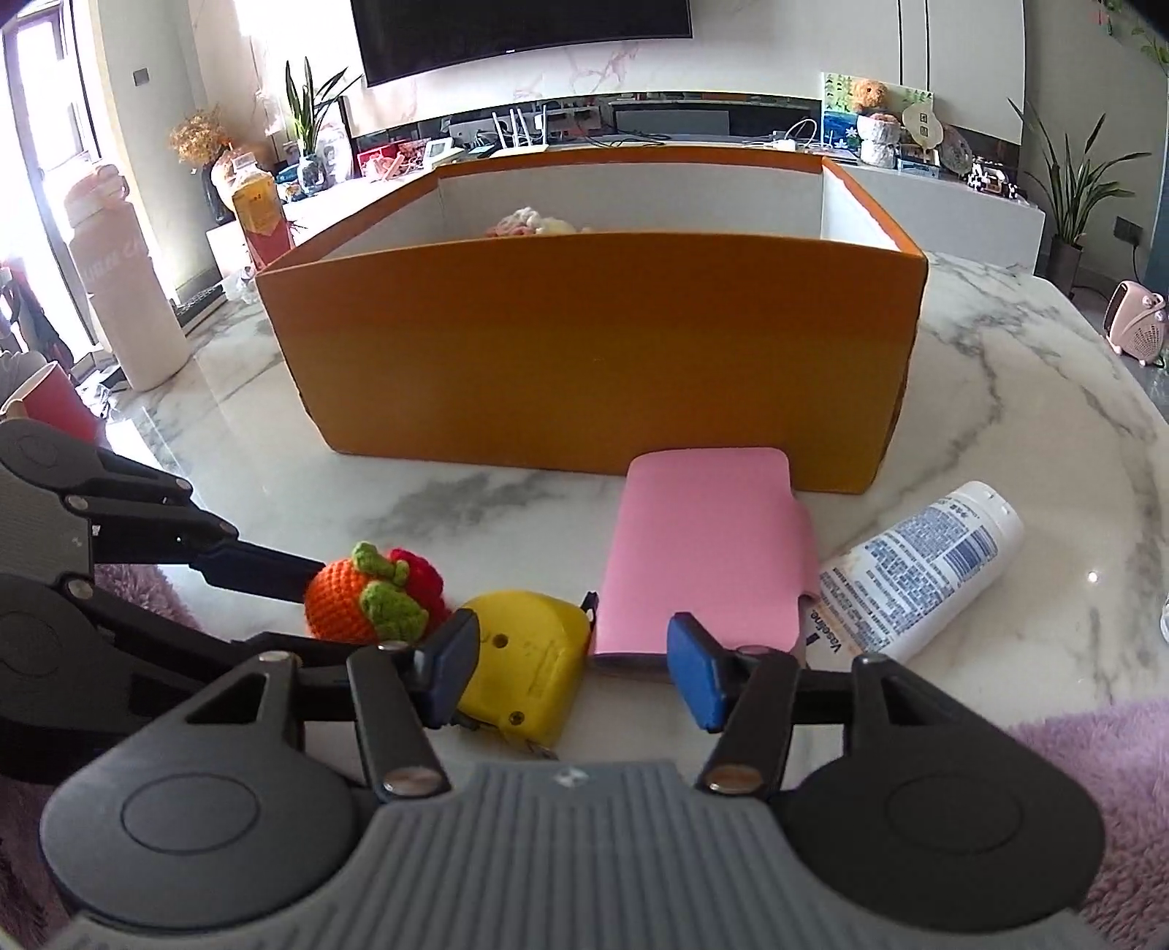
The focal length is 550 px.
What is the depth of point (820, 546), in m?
0.214
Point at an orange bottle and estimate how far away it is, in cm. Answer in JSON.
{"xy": [257, 202], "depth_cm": 53.8}
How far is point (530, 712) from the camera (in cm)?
15.8
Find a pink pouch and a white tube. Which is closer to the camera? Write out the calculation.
Pink pouch: at (712, 536), depth: about 19.8 cm
White tube: at (886, 595), depth: about 17.5 cm
Compare the depths: 17.5 < 19.8
Closer: white tube
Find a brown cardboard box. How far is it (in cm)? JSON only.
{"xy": [740, 298], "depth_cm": 18.2}
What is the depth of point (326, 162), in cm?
185.9
